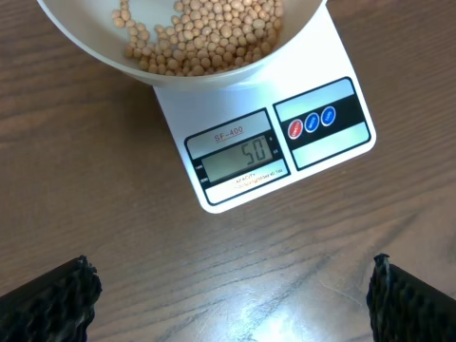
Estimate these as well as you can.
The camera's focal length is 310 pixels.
Sliding the white kitchen scale seen at column 264, row 131 over to the white bowl seen at column 74, row 18 would move it in the image in this vertical direction: up.
Vertical direction in the photo, the display to the white bowl seen at column 74, row 18: up.
With respect to the white bowl seen at column 74, row 18, the white kitchen scale seen at column 264, row 131 is positioned to the right in the frame.
Left/right direction to push the white bowl seen at column 74, row 18 to the display: right.
